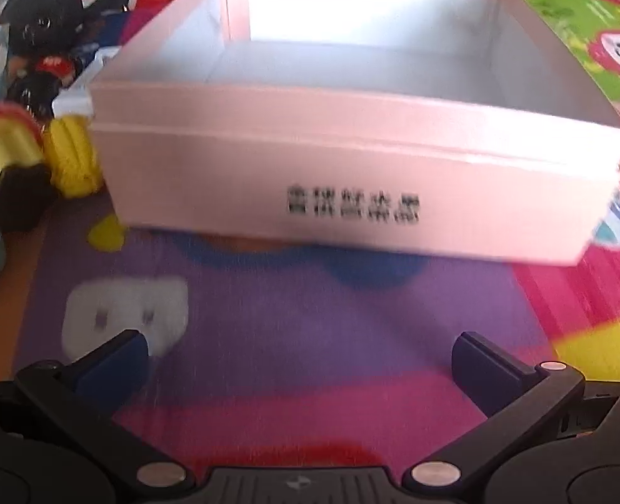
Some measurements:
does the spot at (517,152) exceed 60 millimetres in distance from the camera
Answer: yes
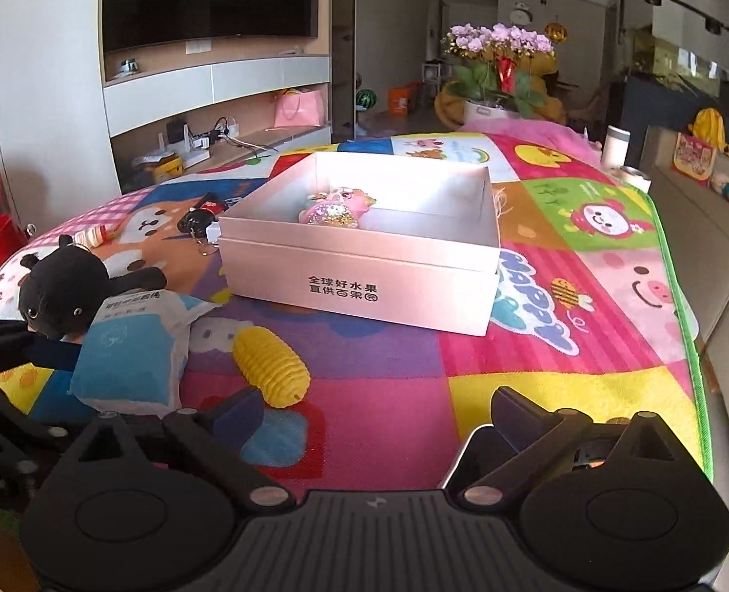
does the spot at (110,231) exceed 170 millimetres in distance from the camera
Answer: yes
